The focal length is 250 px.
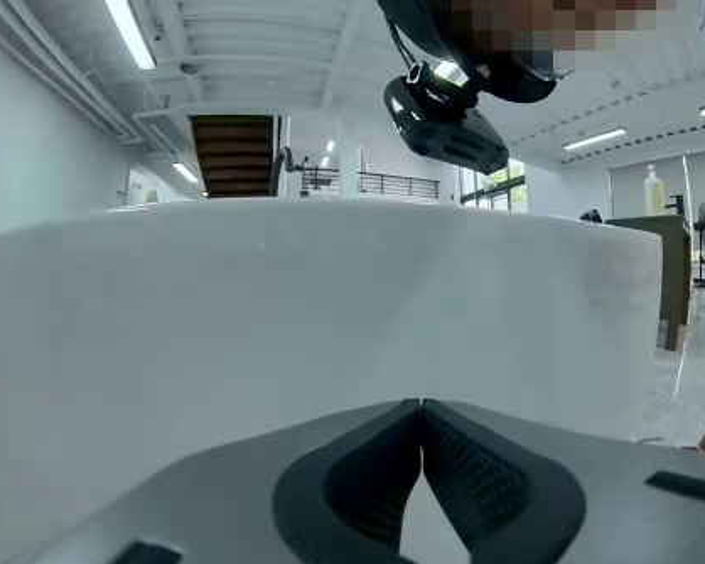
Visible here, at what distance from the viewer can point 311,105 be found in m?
3.196

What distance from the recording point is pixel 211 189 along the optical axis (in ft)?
14.413

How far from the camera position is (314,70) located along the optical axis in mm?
2655

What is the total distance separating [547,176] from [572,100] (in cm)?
270.3

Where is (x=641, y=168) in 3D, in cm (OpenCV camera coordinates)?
(572.8, -239.6, 278.9)

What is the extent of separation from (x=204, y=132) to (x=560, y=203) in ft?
23.265

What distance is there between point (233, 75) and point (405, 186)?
4718 millimetres

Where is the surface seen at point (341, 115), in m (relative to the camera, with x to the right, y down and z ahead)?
(-0.255, -2.384, 3.348)

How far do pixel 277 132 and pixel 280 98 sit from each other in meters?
0.775

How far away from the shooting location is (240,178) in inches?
170.59

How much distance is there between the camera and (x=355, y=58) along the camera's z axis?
2420 millimetres

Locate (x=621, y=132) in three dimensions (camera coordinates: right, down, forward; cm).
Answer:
(394.7, -235.7, 213.8)

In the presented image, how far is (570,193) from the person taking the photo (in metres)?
4.161

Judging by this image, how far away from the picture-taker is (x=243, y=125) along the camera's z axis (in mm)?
3573

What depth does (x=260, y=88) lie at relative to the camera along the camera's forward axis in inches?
116.42

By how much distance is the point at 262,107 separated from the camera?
10.110 feet

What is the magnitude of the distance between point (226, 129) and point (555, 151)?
6.202m

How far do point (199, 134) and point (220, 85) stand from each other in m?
0.963
